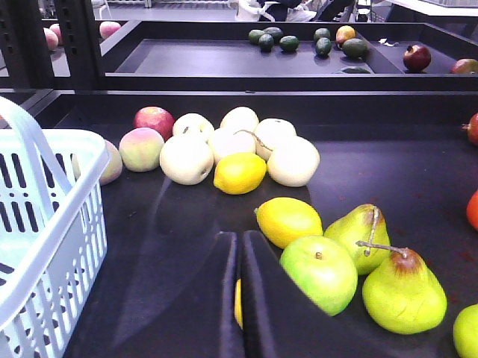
1. Suppose the image is cut in two down the middle and only the right piece is saved. Is the basket near 52,224 in the saved piece?
A: no B: yes
A: no
2. Pushing it toward the image centre, which direction does the basket near 52,224 go: left or right?
A: right B: left
A: right
3. If the next step is grabbing the green apple, which way, right or left in the camera image, should the gripper head?
A: right B: left
A: right
4. If this photo were turned upside down, would the lemon show up to the right or left of the green apple?
A: right B: left
A: right
5. If I widen the canvas only on the side opposite where the lemon lies relative to the gripper, do I extend the right or left edge?
A: right B: left
B: left
